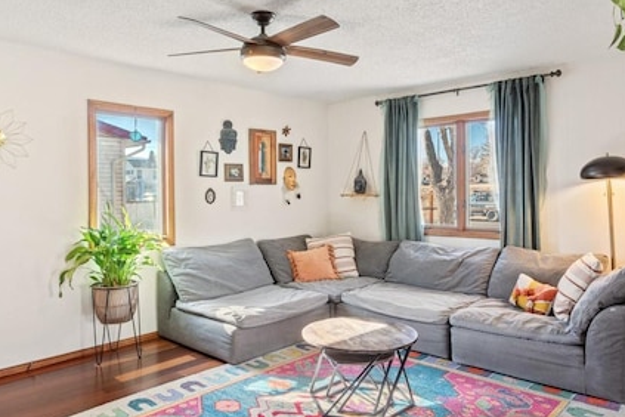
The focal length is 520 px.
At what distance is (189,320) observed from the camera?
13.7ft

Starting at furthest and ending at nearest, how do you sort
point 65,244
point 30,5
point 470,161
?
1. point 470,161
2. point 65,244
3. point 30,5

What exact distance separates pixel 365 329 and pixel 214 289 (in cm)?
174

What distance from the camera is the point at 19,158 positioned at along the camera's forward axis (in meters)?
3.74

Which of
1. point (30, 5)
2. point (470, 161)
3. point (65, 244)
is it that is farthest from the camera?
point (470, 161)

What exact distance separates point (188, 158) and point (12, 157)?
1.48 metres

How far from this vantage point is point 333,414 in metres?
2.93

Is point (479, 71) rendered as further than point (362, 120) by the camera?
No

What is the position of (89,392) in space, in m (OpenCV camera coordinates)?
(-1.46, 1.20, 3.32)

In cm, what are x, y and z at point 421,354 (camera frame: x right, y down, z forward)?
(85, 114, 404)

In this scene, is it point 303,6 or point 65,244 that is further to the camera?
point 65,244

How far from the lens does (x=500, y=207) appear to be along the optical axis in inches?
186

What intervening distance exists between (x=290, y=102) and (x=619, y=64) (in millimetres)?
3125

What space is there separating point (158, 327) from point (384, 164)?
9.19 feet

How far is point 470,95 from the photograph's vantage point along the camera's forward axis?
4996 mm

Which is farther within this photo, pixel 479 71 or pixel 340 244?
pixel 340 244

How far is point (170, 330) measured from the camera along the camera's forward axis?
4389mm

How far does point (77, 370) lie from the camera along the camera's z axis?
12.3 ft

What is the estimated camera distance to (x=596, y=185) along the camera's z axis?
4284 millimetres

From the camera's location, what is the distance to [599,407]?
10.00 ft

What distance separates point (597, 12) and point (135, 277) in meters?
3.93

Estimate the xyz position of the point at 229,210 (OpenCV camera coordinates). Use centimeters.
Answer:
(-83, 2, 517)

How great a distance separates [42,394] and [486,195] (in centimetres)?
403
